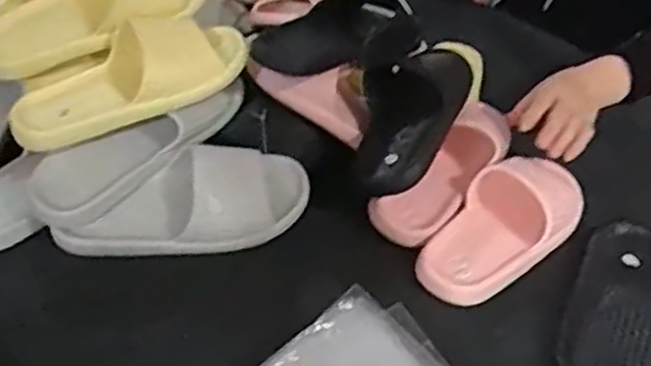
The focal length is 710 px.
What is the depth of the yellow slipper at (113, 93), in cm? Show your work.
Opposite edges: (8, 119), (244, 37)
True size across the view ≈ 25.7 cm
Size in the image = √((244 − 8)² + (119 − 37)²) = 250 px
Distance = focal length × true size ÷ size in the image = 710 × 25.7 ÷ 250 = 73.0 cm
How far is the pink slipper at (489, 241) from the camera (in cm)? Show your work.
Opposite edges: (423, 287), (567, 170)
True size across the view ≈ 19.8 cm
Size in the image = √((567 − 423)² + (287 − 170)²) = 186 px
Distance = focal length × true size ÷ size in the image = 710 × 19.8 ÷ 186 = 75.6 cm
